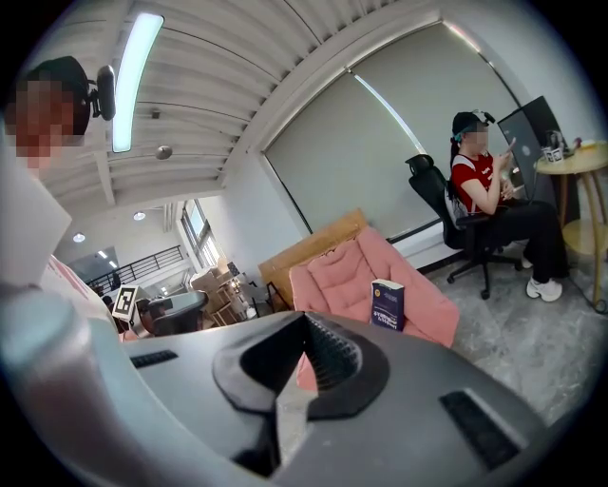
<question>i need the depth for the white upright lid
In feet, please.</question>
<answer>This photo doesn't show any white upright lid.</answer>
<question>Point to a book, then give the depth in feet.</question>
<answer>(387, 304), 1.9 ft</answer>
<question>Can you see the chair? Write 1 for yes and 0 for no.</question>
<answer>1</answer>
